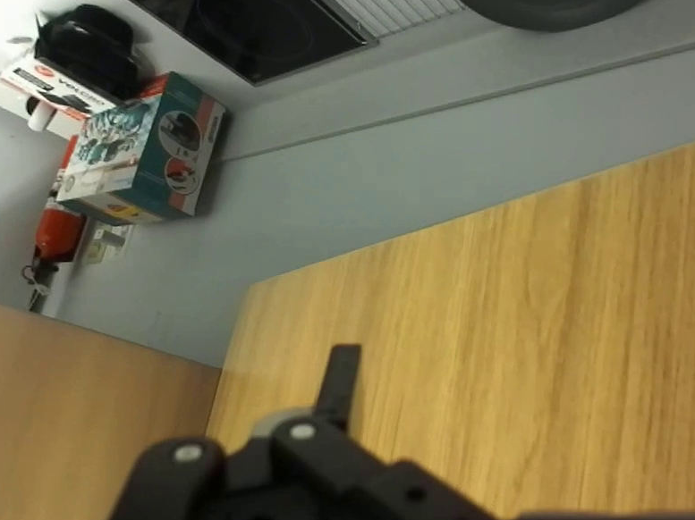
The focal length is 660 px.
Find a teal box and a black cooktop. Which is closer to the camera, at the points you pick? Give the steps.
Teal box: at (137, 161), depth ~ 116.8 cm
Black cooktop: at (251, 12), depth ~ 102.4 cm
Comparison: 102.4 < 116.8
Closer to the camera: black cooktop
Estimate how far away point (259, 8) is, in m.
1.011
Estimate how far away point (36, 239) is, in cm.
155.7
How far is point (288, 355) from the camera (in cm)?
43.9
